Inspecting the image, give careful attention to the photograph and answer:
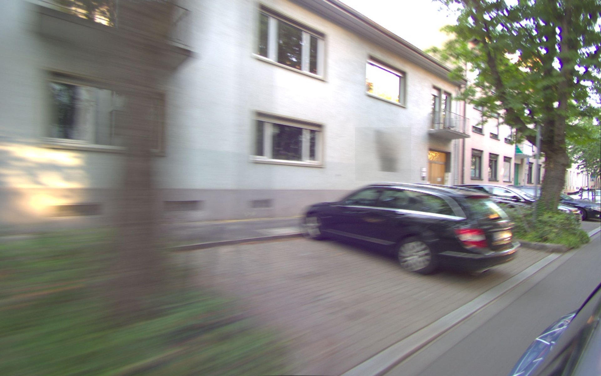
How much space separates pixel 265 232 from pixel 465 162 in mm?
16293

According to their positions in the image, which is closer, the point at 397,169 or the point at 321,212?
the point at 321,212

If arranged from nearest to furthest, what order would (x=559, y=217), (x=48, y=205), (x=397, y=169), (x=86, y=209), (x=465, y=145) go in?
1. (x=48, y=205)
2. (x=86, y=209)
3. (x=559, y=217)
4. (x=397, y=169)
5. (x=465, y=145)

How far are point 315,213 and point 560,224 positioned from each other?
6.79 m

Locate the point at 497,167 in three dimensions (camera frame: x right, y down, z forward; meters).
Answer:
(15.26, -1.22, 23.60)

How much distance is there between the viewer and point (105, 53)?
1862 millimetres

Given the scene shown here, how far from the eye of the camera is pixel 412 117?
15355mm

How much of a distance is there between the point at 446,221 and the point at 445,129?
12797 millimetres

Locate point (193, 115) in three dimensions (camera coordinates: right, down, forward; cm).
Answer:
(-274, -178, 829)

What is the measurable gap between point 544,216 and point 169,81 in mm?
9383

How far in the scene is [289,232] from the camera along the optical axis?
24.6 ft

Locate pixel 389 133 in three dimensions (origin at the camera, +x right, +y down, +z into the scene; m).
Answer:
(4.22, -2.24, 14.13)

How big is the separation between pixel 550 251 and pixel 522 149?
22751 millimetres

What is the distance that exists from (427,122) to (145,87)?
1662 cm

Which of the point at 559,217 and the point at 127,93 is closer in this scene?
the point at 127,93

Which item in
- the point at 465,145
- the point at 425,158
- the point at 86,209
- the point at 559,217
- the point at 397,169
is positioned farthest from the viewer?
the point at 465,145

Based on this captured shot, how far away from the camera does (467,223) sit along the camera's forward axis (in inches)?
182

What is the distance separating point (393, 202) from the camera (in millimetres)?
5951

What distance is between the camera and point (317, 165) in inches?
441

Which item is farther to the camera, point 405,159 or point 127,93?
point 405,159

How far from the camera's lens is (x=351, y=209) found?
637cm

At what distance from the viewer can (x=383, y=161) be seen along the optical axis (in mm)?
14873

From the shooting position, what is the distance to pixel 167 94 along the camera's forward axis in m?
2.04
